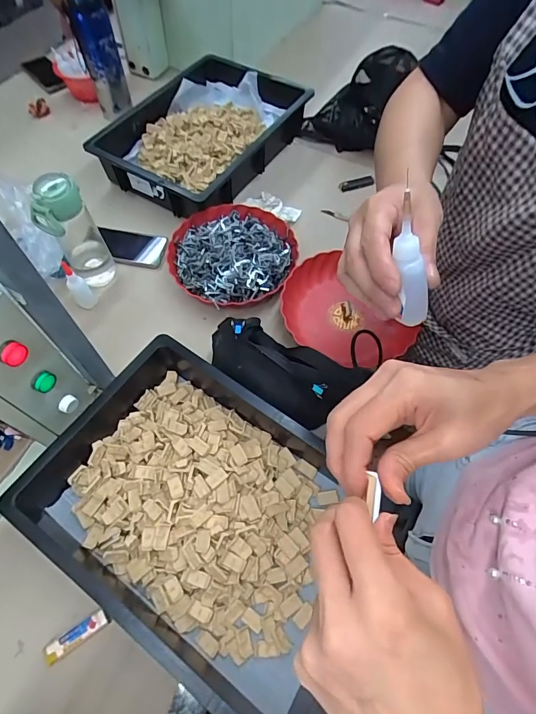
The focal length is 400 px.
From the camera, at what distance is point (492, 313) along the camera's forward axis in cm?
55.8

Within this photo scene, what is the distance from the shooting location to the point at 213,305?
0.736 metres

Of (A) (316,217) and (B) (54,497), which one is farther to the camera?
(A) (316,217)

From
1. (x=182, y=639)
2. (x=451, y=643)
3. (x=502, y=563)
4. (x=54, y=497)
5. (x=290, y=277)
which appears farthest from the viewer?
(x=290, y=277)

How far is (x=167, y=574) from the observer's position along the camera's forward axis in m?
0.529

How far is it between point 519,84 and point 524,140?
5.2cm

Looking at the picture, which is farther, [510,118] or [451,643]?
[510,118]

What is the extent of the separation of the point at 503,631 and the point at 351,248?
300mm

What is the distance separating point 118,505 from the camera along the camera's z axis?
1.816ft

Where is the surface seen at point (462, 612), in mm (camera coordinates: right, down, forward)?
(150, 198, 313)

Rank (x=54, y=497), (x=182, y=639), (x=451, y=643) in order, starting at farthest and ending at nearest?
(x=54, y=497) > (x=182, y=639) > (x=451, y=643)

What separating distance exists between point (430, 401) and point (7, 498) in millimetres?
534

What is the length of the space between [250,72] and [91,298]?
74.1 cm

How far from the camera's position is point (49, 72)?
1186mm

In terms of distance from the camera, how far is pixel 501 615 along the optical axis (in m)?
0.296

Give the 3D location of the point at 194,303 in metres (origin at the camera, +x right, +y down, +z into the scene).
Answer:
(-0.135, -0.100, 0.746)

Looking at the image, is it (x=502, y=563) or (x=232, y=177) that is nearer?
(x=502, y=563)

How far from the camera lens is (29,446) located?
633mm

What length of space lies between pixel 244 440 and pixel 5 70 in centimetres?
139.3

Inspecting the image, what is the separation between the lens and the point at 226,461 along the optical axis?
0.574 meters

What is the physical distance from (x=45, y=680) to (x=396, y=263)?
64.3 cm

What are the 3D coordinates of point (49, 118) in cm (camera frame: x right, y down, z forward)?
(-60.3, -66.0, 111.7)

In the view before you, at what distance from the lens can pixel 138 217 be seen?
1.023m
